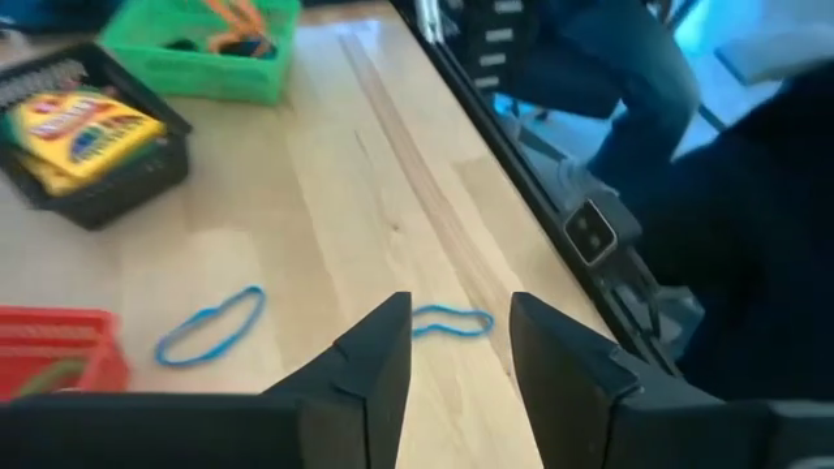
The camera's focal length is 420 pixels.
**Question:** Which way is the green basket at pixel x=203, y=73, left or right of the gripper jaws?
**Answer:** left

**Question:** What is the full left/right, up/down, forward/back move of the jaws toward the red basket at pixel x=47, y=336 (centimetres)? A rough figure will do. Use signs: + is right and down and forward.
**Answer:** [-23, +8, +11]

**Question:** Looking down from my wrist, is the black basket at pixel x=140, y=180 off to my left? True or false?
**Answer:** True.

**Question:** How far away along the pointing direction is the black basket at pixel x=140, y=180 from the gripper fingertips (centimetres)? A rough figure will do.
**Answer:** 22

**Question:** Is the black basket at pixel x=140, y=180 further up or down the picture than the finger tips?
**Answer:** Up.

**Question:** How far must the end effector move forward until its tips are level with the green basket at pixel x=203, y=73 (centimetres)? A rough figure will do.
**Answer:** 31

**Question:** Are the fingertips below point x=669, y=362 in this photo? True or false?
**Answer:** False.

